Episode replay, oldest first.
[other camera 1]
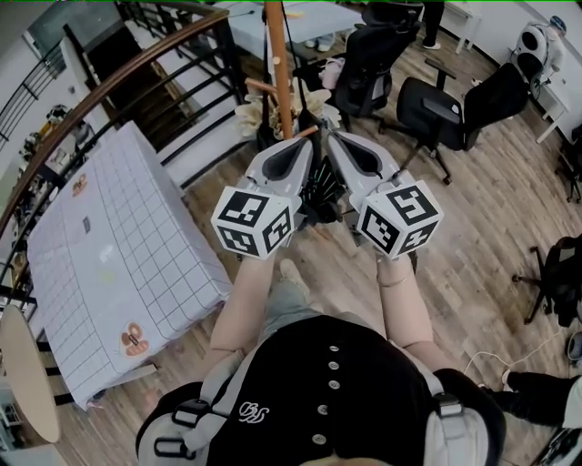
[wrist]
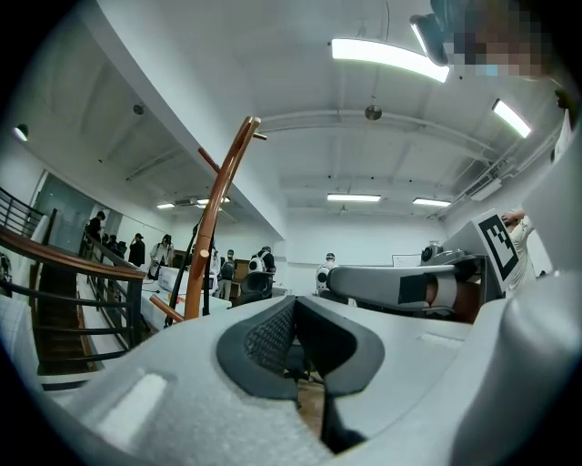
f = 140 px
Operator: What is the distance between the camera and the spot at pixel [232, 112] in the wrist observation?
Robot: Somewhere near 1.35 meters.
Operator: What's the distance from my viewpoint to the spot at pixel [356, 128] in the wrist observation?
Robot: Looks like 1.80 meters.
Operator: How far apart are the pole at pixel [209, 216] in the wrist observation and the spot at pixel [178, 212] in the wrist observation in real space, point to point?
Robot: Around 7.28 meters.
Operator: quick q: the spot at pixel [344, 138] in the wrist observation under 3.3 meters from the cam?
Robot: Yes
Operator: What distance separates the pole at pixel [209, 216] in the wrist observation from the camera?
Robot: I'd estimate 0.30 meters.
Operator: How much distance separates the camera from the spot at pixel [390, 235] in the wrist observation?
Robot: 3.57 meters or so.
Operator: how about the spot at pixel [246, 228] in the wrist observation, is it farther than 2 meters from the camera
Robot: Yes
